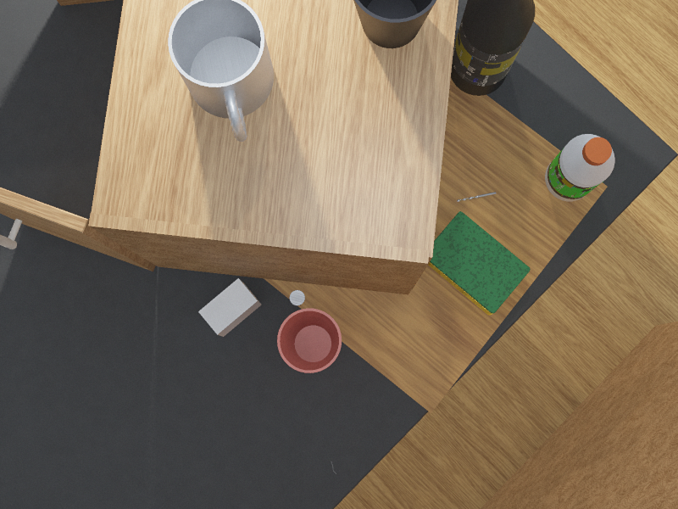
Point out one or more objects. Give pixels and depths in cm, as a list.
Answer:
- mug [222,57]: 87.6 cm
- cup [309,340]: 114.6 cm

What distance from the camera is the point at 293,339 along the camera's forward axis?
3.730ft

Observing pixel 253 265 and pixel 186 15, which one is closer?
pixel 186 15

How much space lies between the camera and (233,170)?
86.5 cm

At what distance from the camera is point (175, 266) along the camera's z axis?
3.743 ft

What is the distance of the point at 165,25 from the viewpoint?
885 mm

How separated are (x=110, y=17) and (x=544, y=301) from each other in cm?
104.8

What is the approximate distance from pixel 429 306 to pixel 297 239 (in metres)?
0.344

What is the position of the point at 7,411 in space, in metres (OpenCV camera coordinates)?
(-0.413, 0.196, 1.145)

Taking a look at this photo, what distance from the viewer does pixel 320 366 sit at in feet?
3.521

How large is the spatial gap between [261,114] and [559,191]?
1.448 ft

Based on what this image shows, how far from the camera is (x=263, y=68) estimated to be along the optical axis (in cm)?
81.0

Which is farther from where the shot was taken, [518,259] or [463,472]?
[463,472]

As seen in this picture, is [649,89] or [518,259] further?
[649,89]

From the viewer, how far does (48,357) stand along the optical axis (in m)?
1.153

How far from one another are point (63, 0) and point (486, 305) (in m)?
0.671

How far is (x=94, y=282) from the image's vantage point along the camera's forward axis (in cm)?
116.5

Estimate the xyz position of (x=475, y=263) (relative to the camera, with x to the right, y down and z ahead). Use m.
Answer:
(0.166, 0.011, 1.124)
